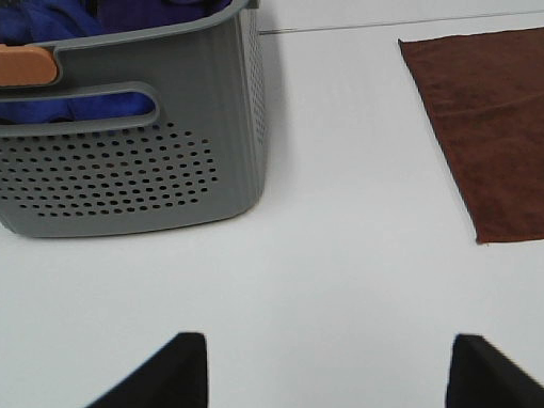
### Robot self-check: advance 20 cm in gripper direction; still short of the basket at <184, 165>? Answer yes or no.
yes

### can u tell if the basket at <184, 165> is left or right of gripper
left

